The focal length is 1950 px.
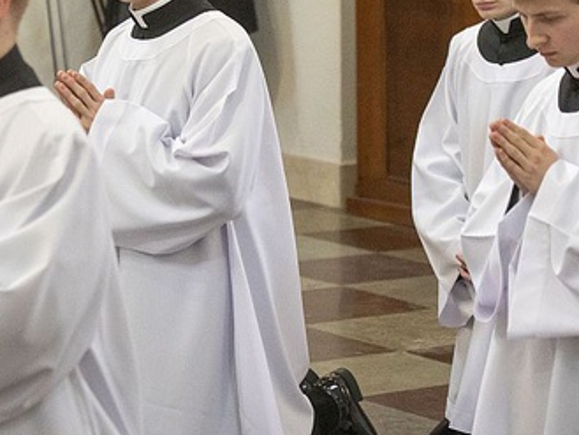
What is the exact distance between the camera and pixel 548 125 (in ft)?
14.0

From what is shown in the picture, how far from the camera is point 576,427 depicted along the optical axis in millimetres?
4097

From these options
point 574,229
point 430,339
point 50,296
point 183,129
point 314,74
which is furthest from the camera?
point 314,74

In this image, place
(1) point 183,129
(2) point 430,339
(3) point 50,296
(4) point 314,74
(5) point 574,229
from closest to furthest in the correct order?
(3) point 50,296 < (5) point 574,229 < (1) point 183,129 < (2) point 430,339 < (4) point 314,74

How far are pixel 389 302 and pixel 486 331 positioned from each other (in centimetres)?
243

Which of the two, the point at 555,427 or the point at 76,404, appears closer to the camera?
the point at 76,404

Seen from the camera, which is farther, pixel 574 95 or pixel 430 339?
pixel 430 339

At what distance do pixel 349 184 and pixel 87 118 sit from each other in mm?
5022

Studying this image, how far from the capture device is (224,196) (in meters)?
4.72

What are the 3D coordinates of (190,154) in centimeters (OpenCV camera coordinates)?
(-24, -15, 468)

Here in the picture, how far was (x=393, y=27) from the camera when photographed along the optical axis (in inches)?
364

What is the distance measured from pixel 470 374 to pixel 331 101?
4409 millimetres

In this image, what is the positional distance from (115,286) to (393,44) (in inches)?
236

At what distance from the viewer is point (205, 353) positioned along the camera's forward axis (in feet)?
16.0

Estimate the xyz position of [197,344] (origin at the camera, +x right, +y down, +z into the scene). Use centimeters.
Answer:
(-23, 32, 488)

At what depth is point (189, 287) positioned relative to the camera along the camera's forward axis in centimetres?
487

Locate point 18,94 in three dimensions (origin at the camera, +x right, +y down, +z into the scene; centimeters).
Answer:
(-46, -21, 328)

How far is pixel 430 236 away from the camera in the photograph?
5.60m

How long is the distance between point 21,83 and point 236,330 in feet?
5.60

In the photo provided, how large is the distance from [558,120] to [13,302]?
1.55 metres

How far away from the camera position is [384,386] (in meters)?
6.44

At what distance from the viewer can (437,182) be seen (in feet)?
18.6
